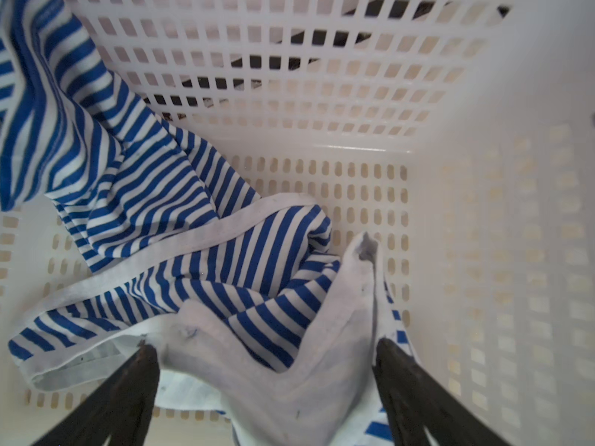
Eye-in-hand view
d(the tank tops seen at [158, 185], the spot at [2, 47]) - 0.087 m.
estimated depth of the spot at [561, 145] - 0.125 m.
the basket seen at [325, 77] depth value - 0.141 m.
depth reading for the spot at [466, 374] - 0.157 m.
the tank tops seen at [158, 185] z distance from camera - 0.154 m.
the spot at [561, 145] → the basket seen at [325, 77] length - 0.111 m.
